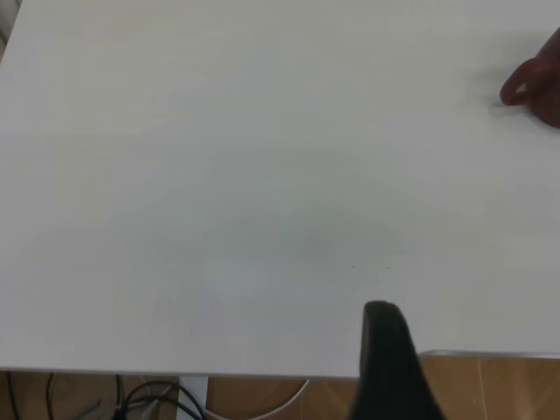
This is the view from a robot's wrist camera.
**Estimate the camera's range to point (133,278). Answer in m.**
0.501 m.

**i need the depth for point (228,242)
Answer in m.**
0.515 m.

**how much further is point (540,18) than point (367,217) from the cam
Answer in m.**
0.103 m.

**If I drew a straight line from point (37,163) to point (228,242), how long would it be (m)?**
0.218 m.

**What's the distance to point (37,163) from the camera position (m)?**
0.554 m.

**Give the depth of point (310,119) relative to the camera. Answer in m.**
0.574 m.

